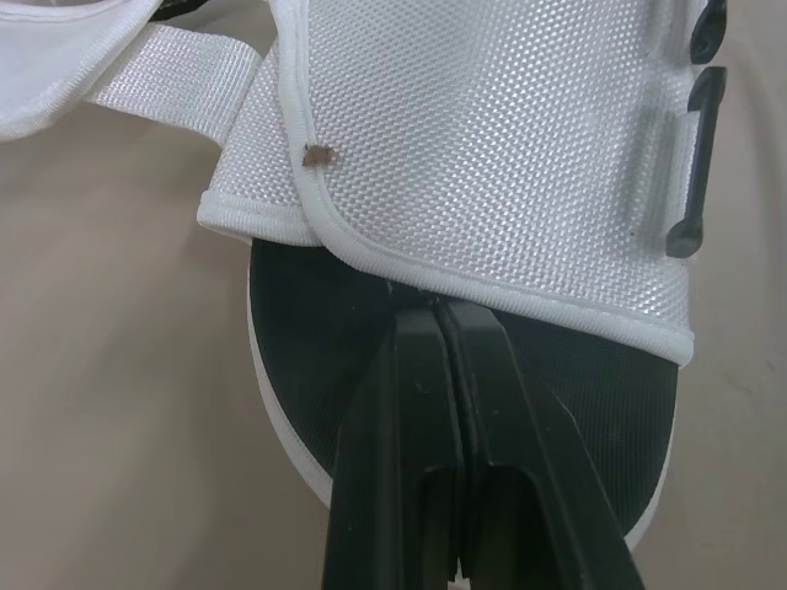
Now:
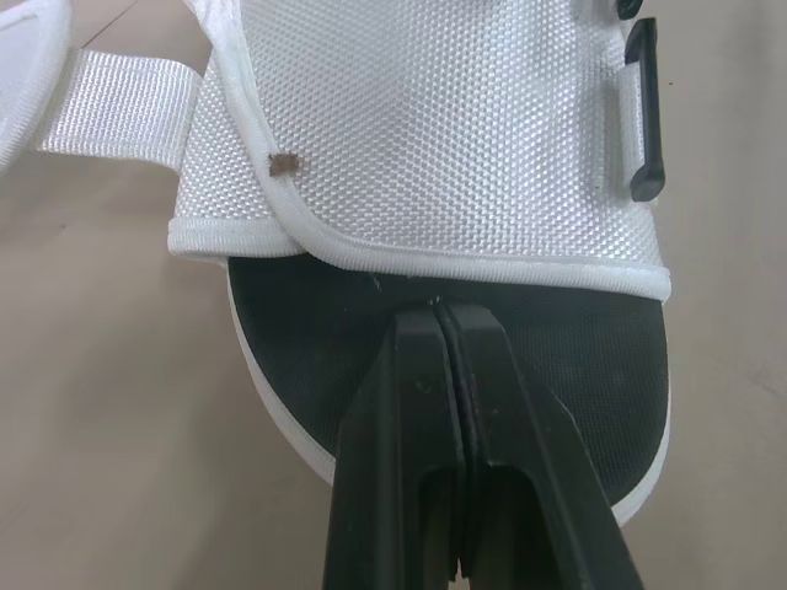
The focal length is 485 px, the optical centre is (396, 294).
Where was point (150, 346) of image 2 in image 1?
[118, 344]
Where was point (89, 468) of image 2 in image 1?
[53, 473]
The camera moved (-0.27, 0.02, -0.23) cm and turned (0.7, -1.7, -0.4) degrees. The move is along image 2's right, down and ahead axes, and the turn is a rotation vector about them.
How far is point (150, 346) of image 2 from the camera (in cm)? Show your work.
Same point in image 1: (118, 344)
Lens distortion: small
With the camera's turn undone = (118, 344) rotated by (-0.7, 1.7, 0.4) degrees = (136, 347)
Parallax in x = 136 − 150 = -14 px
Pixels from centre = 136 − 396 = -260 px
Depth = (focal length × move right − pixels from centre × move ahead) ÷ parallax = (485 × (-0.27) − (-260) × (-0.23)) ÷ (-14) = (-130.95 − 59.8) ÷ (-14) = -190.75 ÷ (-14) = 13.6 cm
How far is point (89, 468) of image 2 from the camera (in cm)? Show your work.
Same point in image 1: (53, 473)
Lens distortion: small
With the camera's turn undone = (53, 473) rotated by (-0.7, 1.7, 0.4) degrees = (71, 474)
Parallax in x = 71 − 89 = -18 px
Pixels from centre = 71 − 396 = -325 px
Depth = (focal length × move right − pixels from centre × move ahead) ÷ parallax = (485 × (-0.27) − (-325) × (-0.23)) ÷ (-18) = (-130.95 − 74.75) ÷ (-18) = -205.7 ÷ (-18) = 11.4 cm
